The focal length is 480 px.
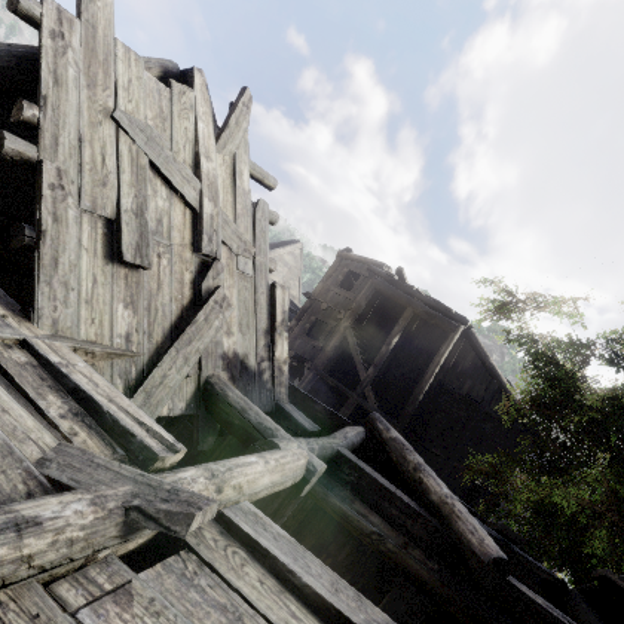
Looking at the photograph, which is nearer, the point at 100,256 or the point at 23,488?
the point at 23,488

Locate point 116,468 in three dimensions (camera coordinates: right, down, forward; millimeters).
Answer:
(-1146, 929, 2738)

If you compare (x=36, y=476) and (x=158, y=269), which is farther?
(x=158, y=269)

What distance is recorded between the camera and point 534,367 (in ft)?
45.1

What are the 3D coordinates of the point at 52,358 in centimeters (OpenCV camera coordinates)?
(-201, 38, 372)

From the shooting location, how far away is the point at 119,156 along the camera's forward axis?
522 centimetres

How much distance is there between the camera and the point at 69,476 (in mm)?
2539

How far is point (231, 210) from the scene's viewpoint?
691 cm

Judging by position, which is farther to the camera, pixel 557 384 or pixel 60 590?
pixel 557 384

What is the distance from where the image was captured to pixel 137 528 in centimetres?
232

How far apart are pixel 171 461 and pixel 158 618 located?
1.45 meters

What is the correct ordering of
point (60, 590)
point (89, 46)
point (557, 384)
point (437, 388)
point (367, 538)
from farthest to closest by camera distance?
point (437, 388), point (557, 384), point (367, 538), point (89, 46), point (60, 590)

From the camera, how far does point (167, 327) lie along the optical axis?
5.47m

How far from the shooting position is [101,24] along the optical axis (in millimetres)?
5426

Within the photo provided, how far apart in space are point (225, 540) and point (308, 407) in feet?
22.3

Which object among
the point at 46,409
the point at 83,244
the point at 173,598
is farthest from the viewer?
the point at 83,244

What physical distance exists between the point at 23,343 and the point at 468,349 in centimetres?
2142

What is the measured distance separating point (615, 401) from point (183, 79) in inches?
420

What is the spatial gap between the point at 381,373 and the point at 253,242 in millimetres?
17127

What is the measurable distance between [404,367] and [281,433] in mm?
18503

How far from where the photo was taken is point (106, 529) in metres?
2.19

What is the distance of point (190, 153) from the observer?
20.8 feet

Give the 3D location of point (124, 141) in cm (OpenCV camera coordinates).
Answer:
(-199, -178, 533)
